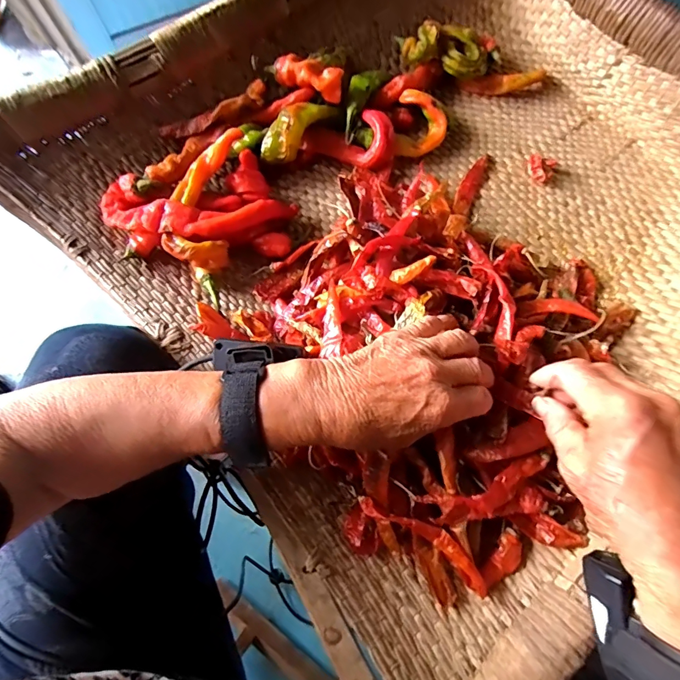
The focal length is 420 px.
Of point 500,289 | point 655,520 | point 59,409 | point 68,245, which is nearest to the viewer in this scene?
point 655,520

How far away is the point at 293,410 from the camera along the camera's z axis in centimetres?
25.2

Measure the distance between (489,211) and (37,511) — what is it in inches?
18.21

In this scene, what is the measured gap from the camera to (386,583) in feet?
1.06

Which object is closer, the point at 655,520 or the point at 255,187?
the point at 655,520

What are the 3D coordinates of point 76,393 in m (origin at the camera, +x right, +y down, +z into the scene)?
(-0.156, 0.032, 0.246)

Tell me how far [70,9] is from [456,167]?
822 mm

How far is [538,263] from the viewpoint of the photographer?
404 mm

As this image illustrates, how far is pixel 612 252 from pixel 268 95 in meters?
0.40

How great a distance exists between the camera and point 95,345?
313 mm

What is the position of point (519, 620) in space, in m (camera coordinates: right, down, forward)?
(0.126, 0.197, 0.293)

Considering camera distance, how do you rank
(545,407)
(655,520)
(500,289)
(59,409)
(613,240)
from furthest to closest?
(613,240), (500,289), (545,407), (59,409), (655,520)

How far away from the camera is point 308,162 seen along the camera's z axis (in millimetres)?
457

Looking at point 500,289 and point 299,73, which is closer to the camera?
point 500,289

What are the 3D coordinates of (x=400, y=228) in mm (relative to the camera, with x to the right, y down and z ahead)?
(54, -99, 372)

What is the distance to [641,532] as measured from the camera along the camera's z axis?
20.8 cm

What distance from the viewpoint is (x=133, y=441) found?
249 mm

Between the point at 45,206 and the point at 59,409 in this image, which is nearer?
the point at 59,409

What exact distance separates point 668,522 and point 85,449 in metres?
0.31

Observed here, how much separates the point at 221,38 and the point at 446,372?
1.293 feet

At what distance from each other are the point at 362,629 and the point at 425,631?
4.7 centimetres

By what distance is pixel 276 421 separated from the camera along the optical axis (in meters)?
0.25

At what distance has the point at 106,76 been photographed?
377 mm
